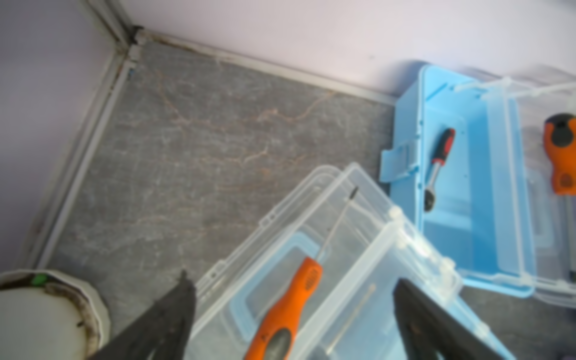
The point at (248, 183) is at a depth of 286 millimeters.
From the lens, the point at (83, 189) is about 258 millimeters away.
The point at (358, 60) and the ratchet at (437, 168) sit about 202 millimeters from each other.
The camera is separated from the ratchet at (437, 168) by 317 millimeters.
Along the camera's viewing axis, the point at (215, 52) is 328 millimeters out.
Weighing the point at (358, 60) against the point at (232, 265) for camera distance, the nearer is the point at (232, 265).
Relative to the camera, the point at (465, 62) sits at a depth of 291 millimeters.
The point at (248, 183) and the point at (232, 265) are 103 millimeters apart.
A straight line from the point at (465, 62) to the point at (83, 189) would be 547 millimeters long.
